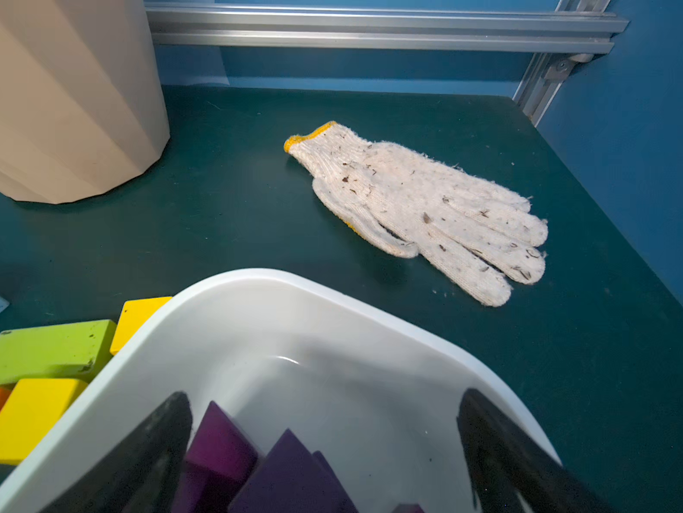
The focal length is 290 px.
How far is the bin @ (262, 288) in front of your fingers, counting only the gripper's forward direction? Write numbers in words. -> Six centimetres
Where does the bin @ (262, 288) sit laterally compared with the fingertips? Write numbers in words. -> Left: three centimetres
